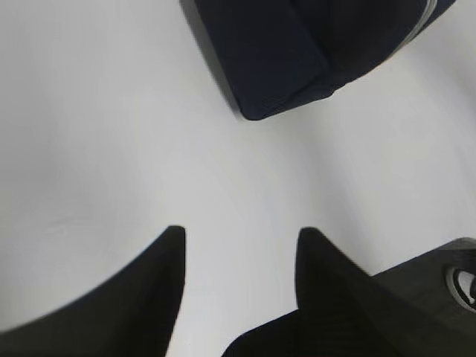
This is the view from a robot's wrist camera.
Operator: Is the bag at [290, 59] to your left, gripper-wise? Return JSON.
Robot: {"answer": false}
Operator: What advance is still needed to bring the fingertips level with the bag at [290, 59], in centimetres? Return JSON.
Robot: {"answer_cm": 27}
